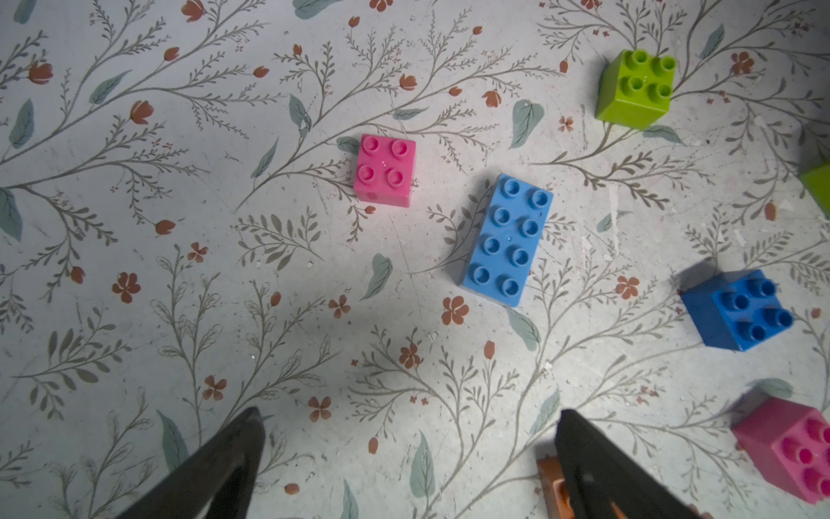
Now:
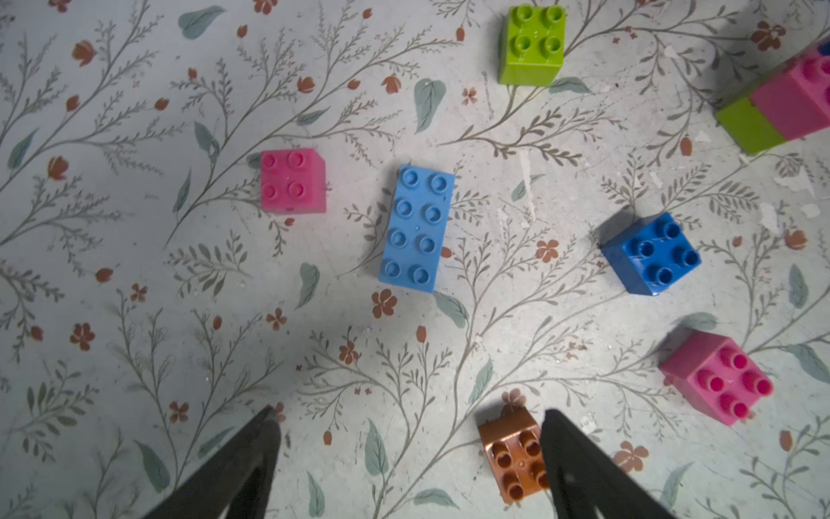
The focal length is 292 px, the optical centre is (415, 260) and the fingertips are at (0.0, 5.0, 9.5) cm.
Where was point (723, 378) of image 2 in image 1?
[811, 451]
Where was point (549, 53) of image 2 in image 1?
[658, 98]
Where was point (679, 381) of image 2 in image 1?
[754, 447]
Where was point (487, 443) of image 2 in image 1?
[548, 481]
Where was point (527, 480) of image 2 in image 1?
out of view
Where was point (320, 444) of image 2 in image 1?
[363, 451]
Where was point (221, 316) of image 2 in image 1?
[281, 293]
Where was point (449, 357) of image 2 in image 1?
[516, 379]
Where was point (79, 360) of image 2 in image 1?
[116, 312]
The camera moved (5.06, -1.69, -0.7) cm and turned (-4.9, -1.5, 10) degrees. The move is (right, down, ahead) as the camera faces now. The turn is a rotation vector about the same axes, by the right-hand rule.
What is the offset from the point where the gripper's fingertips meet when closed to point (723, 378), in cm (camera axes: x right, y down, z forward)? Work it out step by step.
Same point in image 1: (811, 451)
Lens distortion: small
With the camera's turn undone = (811, 451) rotated by (4.9, 1.5, -10) degrees = (842, 353)
Parallax in x = 842 − 723 = 119 px
Pixels from centre = 842 − 415 = 427 px
Depth = (focal length × move right − pixels from centre × move ahead) / parallax = (292 × 5.06 − 427 × (-0.7)) / 119 = (1477.52 − (-298.9)) / 119 = 1776.42 / 119 = 14.9 cm
Right of the camera ≈ 15.8 cm
Down from the camera ≈ 5.7 cm
From the fingertips = (right, down, depth) − fingertips = (15.8, 5.7, 14.9) − (0.0, 5.0, 9.5) = (15.8, 0.7, 5.4) cm
Between the fingers? no
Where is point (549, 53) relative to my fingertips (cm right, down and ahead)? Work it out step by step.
Same point in image 1: (658, 98)
Lens distortion: small
With the camera's turn undone = (658, 98) rotated by (4.9, 1.5, -10) degrees = (650, 15)
Parallax in x = 650 − 549 = 101 px
Pixels from centre = 650 − 415 = 235 px
Depth = (focal length × move right − pixels from centre × move ahead) / parallax = (292 × 5.06 − 235 × (-0.7)) / 101 = (1477.52 − (-164.5)) / 101 = 1642.02 / 101 = 16.3 cm
Right of the camera ≈ 7.5 cm
Down from the camera ≈ -10.9 cm
From the fingertips = (right, down, depth) − fingertips = (7.5, -10.9, 16.3) − (0.0, 5.0, 9.5) = (7.5, -15.9, 6.8) cm
Between the fingers? no
